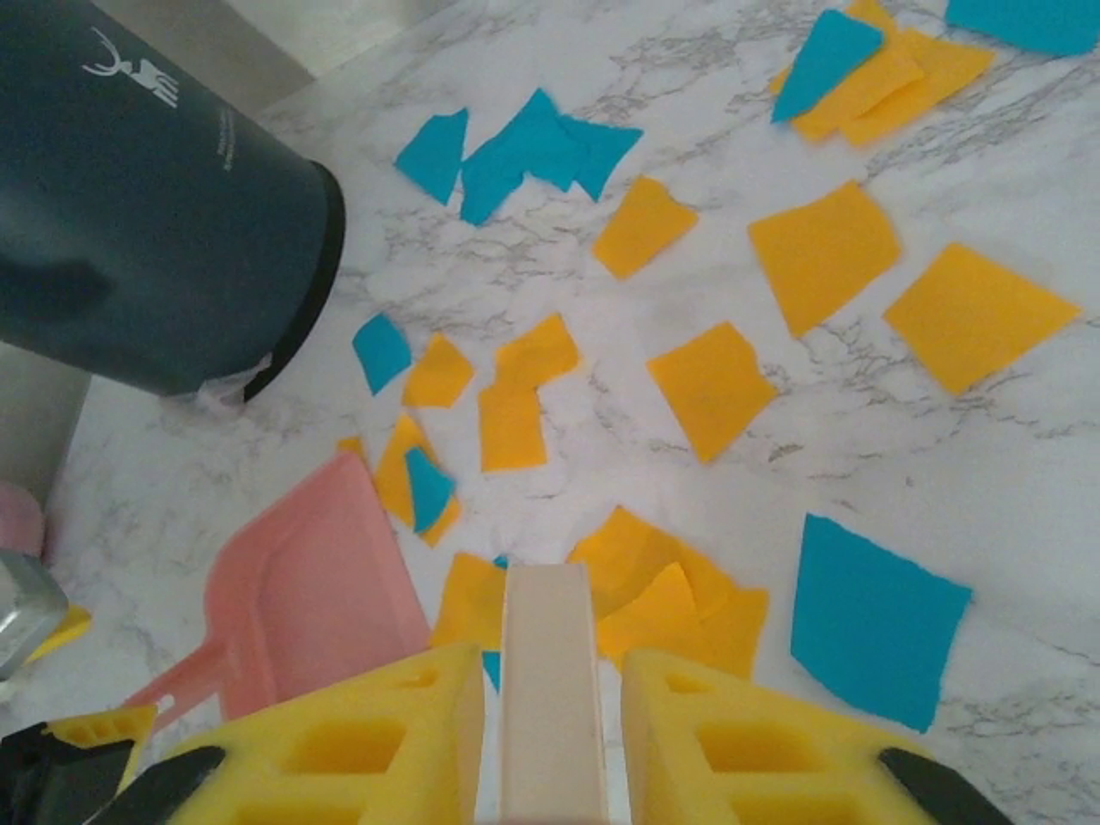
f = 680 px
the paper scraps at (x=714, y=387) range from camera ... 31 cm
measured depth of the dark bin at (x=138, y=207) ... 40 cm
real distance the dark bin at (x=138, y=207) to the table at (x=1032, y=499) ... 47 cm
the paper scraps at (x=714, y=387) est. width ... 4 cm
